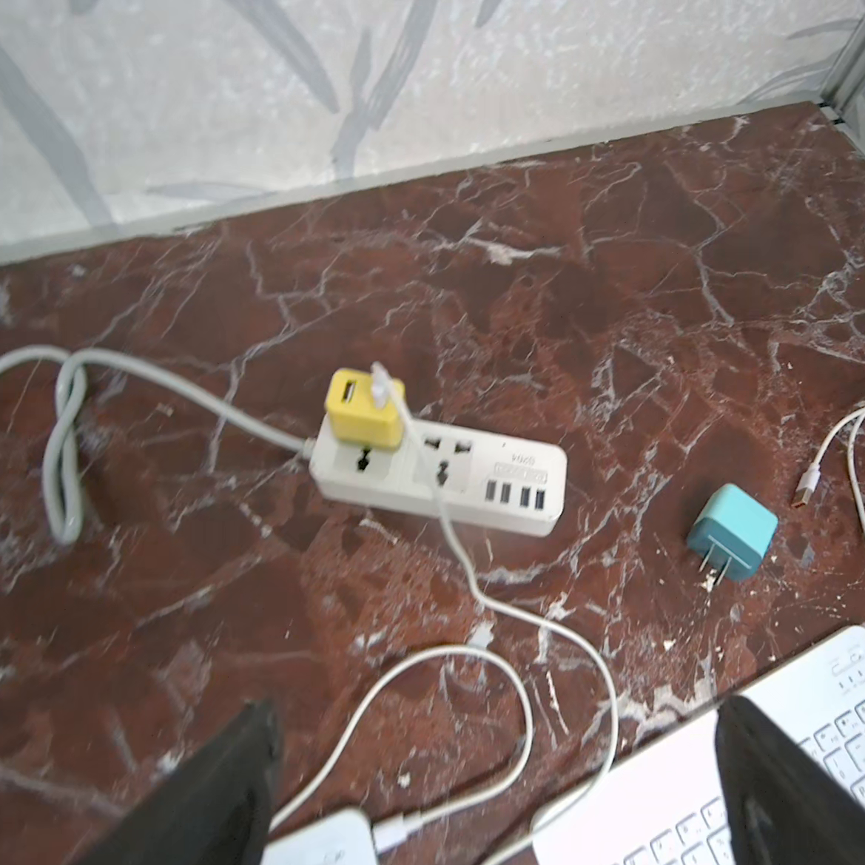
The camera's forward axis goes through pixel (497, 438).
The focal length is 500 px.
Q: Where would the yellow adapter be in the camera's coordinate system (x forward, y left, z up)? Give x, y, z in centimeters.
A: 27.9, 7.4, 0.9
Q: What would the camera-frame (x forward, y left, z up) coordinates of the white power strip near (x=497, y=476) be, in centimeters, if you shifted the origin to the gripper's fingertips?
A: 21.8, 0.0, 3.0
